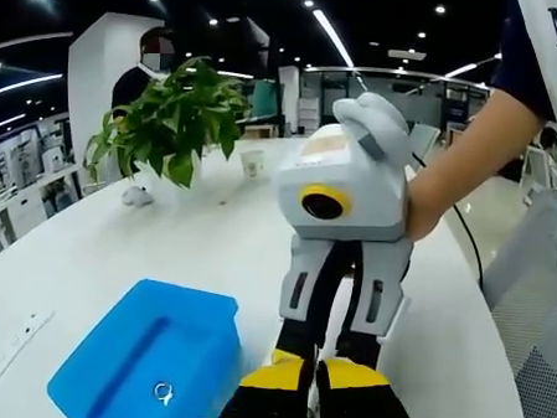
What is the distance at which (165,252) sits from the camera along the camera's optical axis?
16.06 inches

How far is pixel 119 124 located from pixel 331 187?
55.7 centimetres

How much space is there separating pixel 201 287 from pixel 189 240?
0.147 metres

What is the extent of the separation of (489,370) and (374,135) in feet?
0.762

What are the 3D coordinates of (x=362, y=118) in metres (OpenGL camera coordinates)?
(0.046, 0.053, -0.137)

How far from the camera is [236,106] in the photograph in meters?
0.556

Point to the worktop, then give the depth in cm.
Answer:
[195, 242], 43.3 cm

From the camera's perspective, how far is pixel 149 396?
0.164m

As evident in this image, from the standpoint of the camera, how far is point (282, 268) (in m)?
0.343

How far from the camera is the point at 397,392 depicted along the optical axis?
15.6 cm

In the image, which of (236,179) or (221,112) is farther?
(236,179)

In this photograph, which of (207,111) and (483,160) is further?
(207,111)

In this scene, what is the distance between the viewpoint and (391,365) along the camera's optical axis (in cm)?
18.3

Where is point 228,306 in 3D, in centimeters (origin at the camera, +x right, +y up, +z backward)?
(-4.5, -8.3, -21.2)

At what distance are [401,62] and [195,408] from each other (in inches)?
249.24

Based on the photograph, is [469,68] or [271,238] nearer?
[271,238]

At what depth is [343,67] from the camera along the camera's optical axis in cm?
513.3

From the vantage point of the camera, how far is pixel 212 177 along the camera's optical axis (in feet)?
2.738
